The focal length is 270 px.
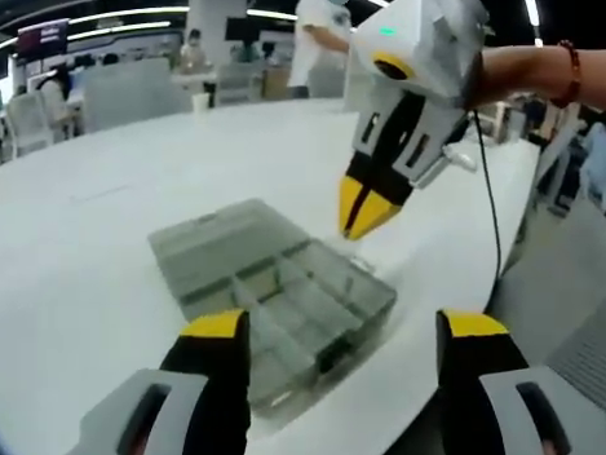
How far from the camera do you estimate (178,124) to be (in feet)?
2.798

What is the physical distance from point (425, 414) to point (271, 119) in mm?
953

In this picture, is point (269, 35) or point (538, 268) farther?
point (269, 35)

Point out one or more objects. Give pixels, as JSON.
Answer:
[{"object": "cable", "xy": [495, 225]}]

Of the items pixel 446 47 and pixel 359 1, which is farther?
pixel 359 1

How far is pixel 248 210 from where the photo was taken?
1.210 feet

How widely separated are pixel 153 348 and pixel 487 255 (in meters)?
0.445

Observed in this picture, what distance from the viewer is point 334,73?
56.72 inches

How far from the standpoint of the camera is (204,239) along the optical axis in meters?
0.319

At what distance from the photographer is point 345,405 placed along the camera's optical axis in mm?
191

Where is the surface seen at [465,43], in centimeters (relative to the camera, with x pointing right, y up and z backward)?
(8.7, 10.0, -10.5)

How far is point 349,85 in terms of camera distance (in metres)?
1.050

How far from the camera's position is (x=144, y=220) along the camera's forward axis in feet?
1.256

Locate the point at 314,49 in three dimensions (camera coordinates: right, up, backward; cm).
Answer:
(4.0, 99.8, -131.8)

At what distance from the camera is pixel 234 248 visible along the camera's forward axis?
303 millimetres

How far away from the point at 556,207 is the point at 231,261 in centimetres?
301.3

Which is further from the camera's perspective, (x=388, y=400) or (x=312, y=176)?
(x=312, y=176)

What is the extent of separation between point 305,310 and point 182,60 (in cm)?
418.5
